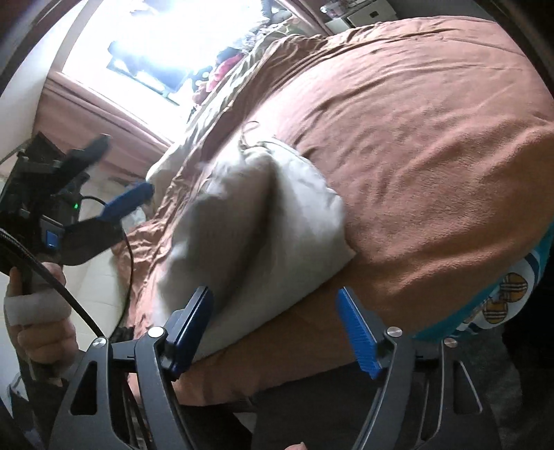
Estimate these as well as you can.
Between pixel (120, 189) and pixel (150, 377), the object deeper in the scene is pixel (120, 189).
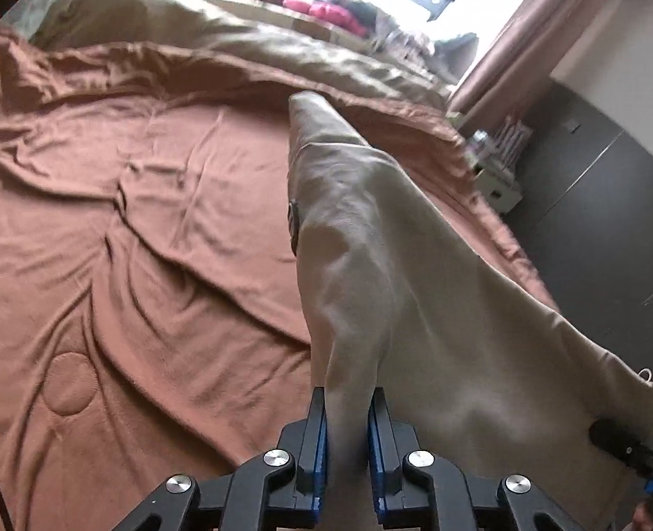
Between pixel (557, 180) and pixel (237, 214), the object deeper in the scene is pixel (557, 180).
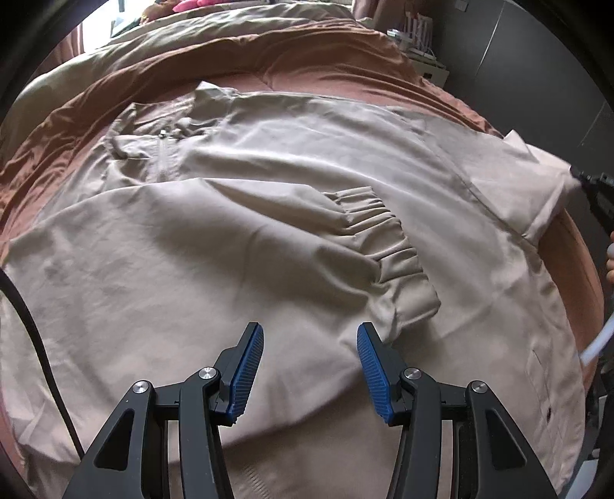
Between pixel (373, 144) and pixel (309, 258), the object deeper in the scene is pixel (373, 144).
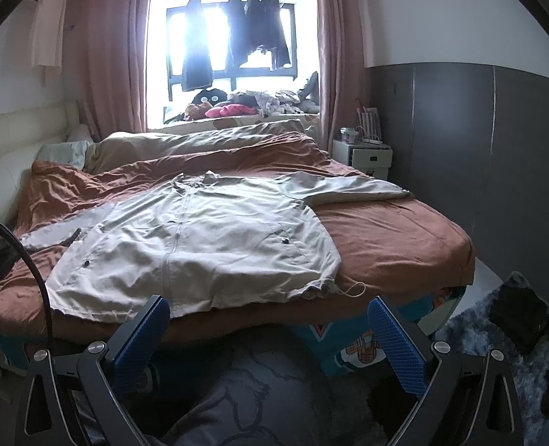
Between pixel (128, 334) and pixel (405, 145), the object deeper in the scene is pixel (405, 145).
